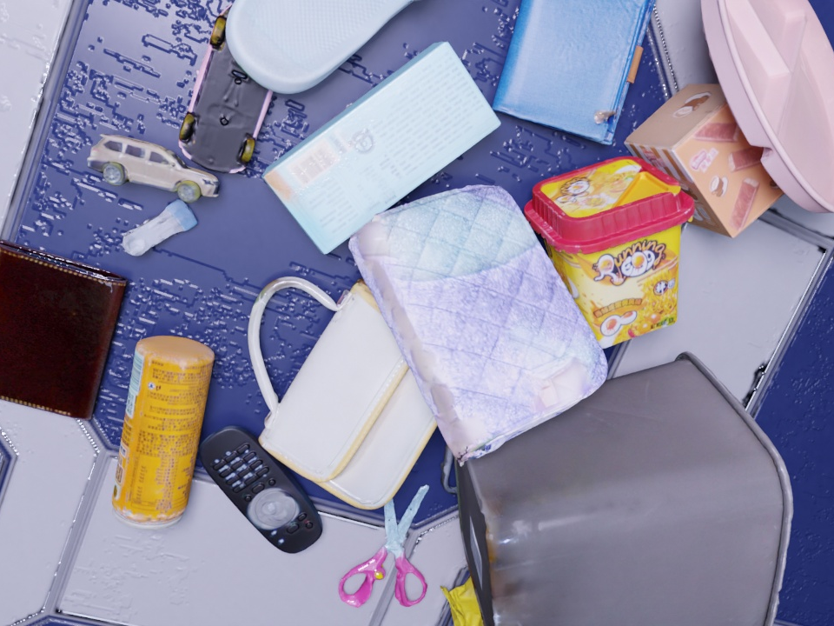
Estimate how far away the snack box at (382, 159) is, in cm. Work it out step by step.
Opposite edges: (290, 214), (472, 78)
Actual size ≈ 17.5 cm
Size in the image = √((472 − 290)² + (214 − 78)²) = 227 px
Focal length ≈ 800 px
Depth = focal length × actual size / size in the image = 800 × 17.5 / 227 = 61.7 cm
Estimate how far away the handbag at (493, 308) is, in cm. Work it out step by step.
Opposite edges: (424, 198), (539, 425)
Actual size ≈ 19.4 cm
Size in the image = √((539 − 424)² + (425 − 198)²) = 254 px
Depth = focal length × actual size / size in the image = 800 × 19.4 / 254 = 61.1 cm
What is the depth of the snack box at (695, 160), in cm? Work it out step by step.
Opposite edges: (661, 105), (759, 215)
Actual size ≈ 12.1 cm
Size in the image = √((759 − 661)² + (215 − 105)²) = 147 px
Depth = focal length × actual size / size in the image = 800 × 12.1 / 147 = 65.9 cm
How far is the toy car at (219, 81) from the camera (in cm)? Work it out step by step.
Opposite edges: (229, 9), (182, 152)
Actual size ≈ 11.0 cm
Size in the image = √((229 − 182)² + (152 − 9)²) = 151 px
Depth = focal length × actual size / size in the image = 800 × 11.0 / 151 = 58.3 cm
